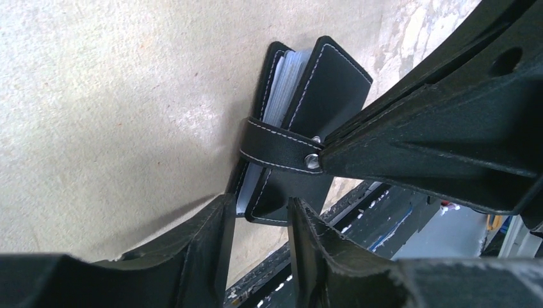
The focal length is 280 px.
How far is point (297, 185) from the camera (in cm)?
16.8
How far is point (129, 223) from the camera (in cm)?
13.2
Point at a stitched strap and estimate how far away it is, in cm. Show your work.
Position in the image: (276, 147)
Endpoints: (276, 168), (290, 131)
Apparent size = √((290 - 276)² + (168 - 131)²) = 40 px
Actual size ≈ 2.0 cm
Depth = focal length · actual size / apparent size = 280 · 2.0 / 40 = 14.0 cm
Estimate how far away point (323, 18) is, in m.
0.168
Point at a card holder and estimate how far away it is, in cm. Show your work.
Position in the image: (330, 94)
Endpoints: (273, 224), (328, 36)
Apparent size = √((328 - 273)² + (224 - 36)²) = 196 px
Actual size ≈ 10.9 cm
Depth = focal length · actual size / apparent size = 280 · 10.9 / 196 = 15.6 cm
